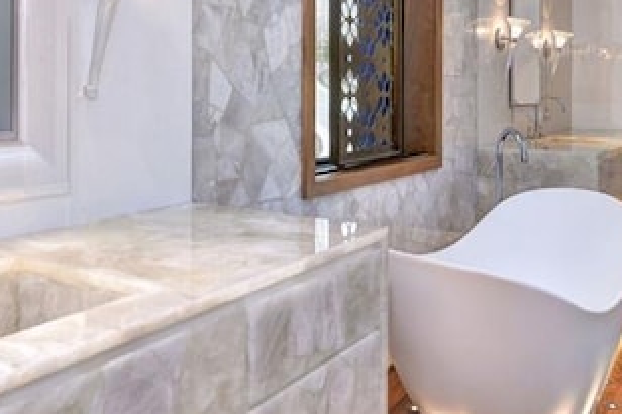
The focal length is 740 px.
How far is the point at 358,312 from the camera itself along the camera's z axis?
67.4 inches

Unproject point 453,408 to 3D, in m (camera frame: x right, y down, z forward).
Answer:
(0.42, 0.59, 2.23)

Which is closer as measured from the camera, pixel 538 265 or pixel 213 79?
pixel 213 79

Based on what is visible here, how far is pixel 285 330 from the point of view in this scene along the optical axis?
1.45 metres

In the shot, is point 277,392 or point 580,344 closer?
point 277,392

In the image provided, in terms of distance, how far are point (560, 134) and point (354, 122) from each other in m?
2.75

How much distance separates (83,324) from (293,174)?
1.63m

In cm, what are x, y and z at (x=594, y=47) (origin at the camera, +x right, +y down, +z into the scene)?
(230, -130, 605)

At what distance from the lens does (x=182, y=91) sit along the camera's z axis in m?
2.15

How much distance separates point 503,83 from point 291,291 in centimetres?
343

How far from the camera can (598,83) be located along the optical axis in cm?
603

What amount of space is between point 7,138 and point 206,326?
0.76 meters

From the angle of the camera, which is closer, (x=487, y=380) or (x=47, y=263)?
(x=47, y=263)

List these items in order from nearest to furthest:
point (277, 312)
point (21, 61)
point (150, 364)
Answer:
point (150, 364)
point (277, 312)
point (21, 61)

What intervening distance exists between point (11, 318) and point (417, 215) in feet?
7.84

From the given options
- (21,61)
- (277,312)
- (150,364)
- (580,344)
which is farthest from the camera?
(580,344)

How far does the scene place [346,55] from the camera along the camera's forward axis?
3249mm

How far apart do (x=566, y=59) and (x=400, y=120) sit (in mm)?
2661

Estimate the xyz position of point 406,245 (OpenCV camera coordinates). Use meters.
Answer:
(0.38, 0.15, 3.01)

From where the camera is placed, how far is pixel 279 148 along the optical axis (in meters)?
2.57

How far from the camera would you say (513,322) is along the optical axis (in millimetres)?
2034

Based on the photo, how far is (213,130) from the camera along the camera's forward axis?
7.49ft

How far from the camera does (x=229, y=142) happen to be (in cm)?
235
